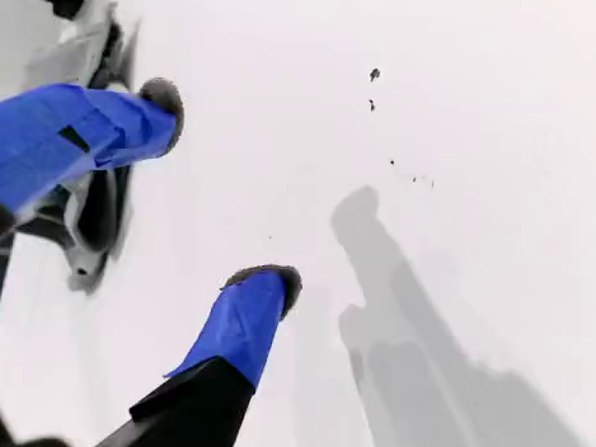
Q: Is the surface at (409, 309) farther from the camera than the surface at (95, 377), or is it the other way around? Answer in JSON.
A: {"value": "surface at (95, 377)"}
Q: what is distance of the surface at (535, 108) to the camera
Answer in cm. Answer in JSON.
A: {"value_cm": 11.1}
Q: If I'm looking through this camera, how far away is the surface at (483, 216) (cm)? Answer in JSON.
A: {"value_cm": 11.7}
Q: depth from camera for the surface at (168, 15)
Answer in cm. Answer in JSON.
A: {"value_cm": 29.5}
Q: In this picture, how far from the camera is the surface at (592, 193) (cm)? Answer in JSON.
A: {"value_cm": 9.9}
